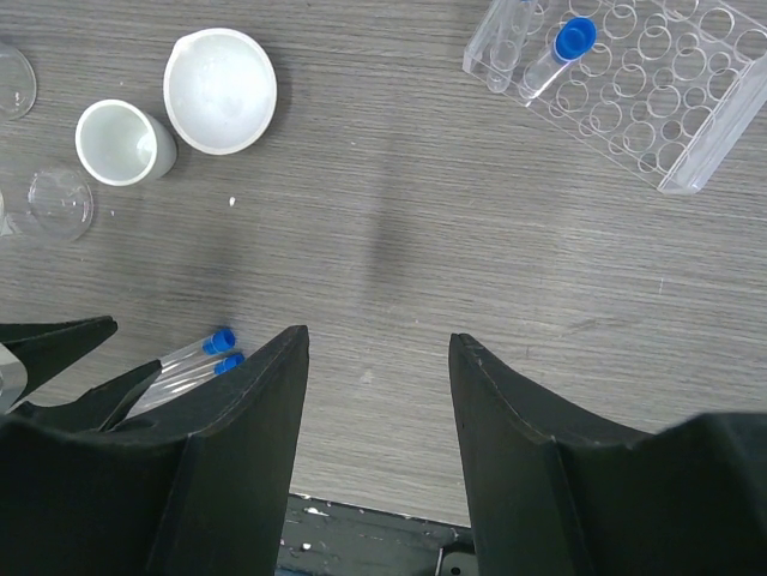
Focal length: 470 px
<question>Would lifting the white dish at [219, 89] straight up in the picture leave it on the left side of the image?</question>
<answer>yes</answer>
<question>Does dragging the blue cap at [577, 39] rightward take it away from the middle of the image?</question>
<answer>yes</answer>
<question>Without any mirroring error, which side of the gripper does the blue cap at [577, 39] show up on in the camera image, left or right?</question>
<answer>right</answer>
